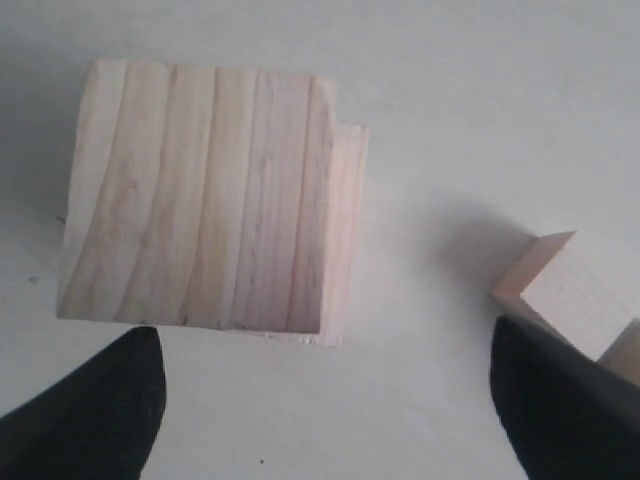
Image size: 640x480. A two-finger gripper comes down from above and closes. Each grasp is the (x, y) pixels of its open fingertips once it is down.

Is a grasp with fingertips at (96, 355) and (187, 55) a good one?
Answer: Yes

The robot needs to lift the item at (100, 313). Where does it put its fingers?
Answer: [[181, 367], [266, 66]]

